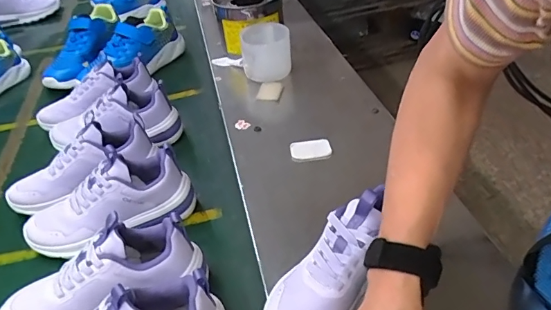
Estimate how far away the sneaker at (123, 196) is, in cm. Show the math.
Opposite edges: (23, 234), (189, 177)
Real size across the line of sight ≈ 23.1 cm
Size in the image = √((189 − 23)² + (234 − 177)²) = 176 px
Focal length ≈ 430 px
Distance = focal length × real size ÷ size in the image = 430 × 23.1 ÷ 176 = 56.4 cm
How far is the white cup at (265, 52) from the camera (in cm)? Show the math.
Opposite edges: (266, 22), (265, 82)
Real size across the line of sight ≈ 11.5 cm
Size in the image = √((266 − 265)² + (82 − 22)²) = 60 px
Distance = focal length × real size ÷ size in the image = 430 × 11.5 ÷ 60 = 82.4 cm
